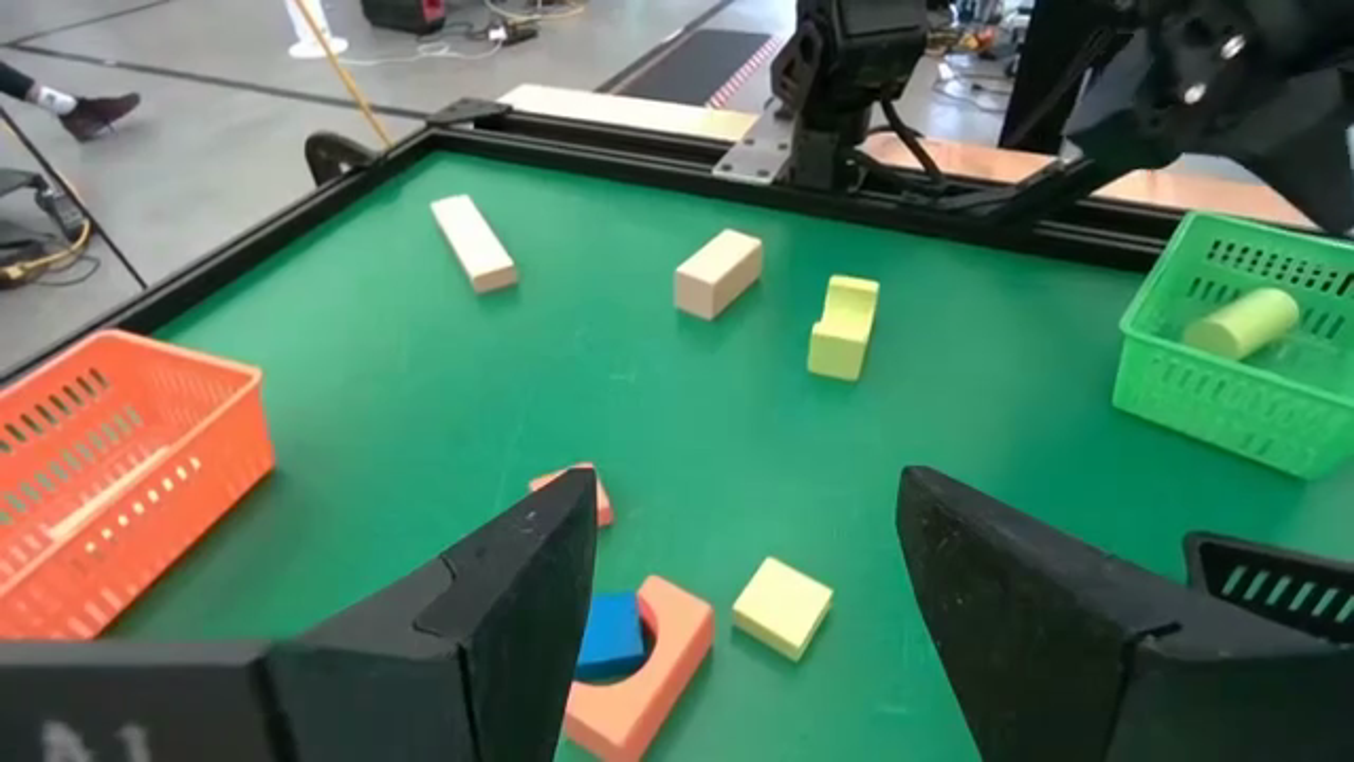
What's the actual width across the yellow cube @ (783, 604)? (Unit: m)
Roughly 0.032 meters.
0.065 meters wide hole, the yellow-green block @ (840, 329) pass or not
yes
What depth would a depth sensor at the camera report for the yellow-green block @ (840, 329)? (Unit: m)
Its depth is about 0.388 meters.
